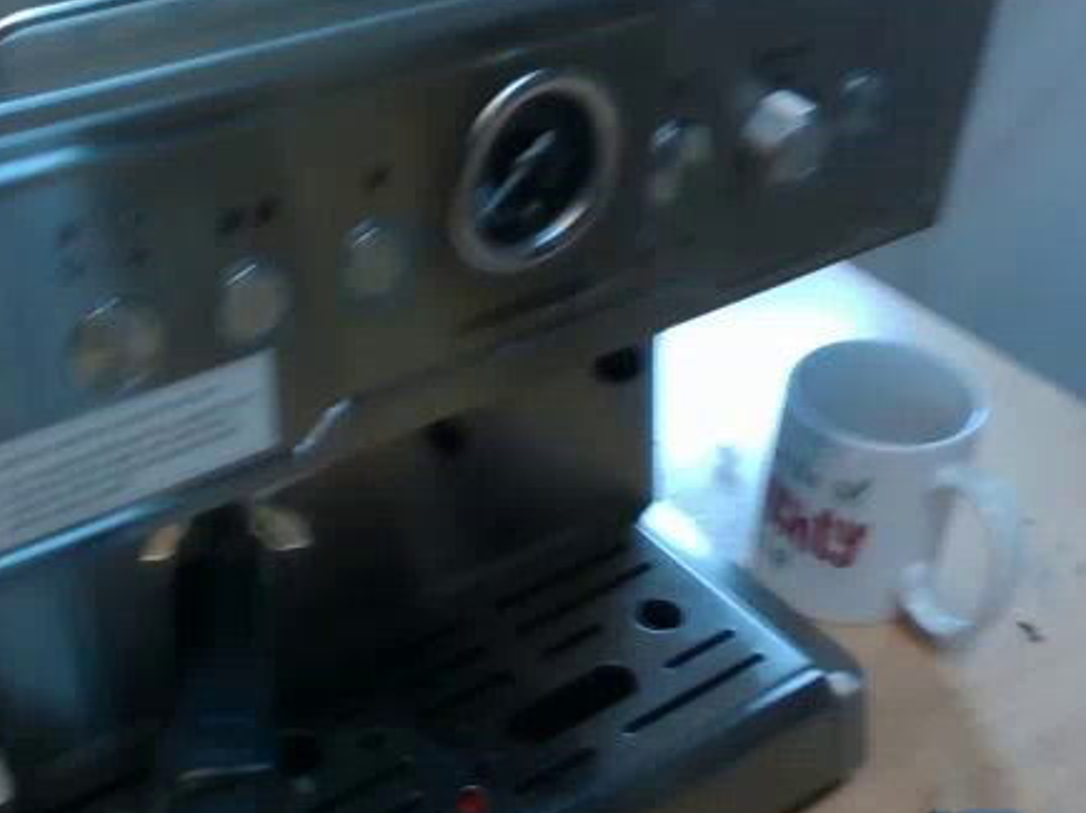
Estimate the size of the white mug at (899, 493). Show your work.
True size ≈ 11.5 cm
Edges: (877, 622), (925, 354)
Apparent size = √((925 - 877)² + (622 - 354)²) = 272 px
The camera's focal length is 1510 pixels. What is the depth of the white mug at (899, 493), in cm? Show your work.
Distance from the camera = focal length · true size / apparent size = 1510 · 11.5 / 272 = 63.8 cm
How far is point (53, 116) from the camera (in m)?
0.265
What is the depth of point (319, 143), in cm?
29.9
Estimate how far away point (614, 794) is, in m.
0.502
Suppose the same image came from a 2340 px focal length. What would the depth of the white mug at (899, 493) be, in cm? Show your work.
Distance from the camera = focal length · true size / apparent size = 2340 · 11.5 / 272 = 98.9 cm
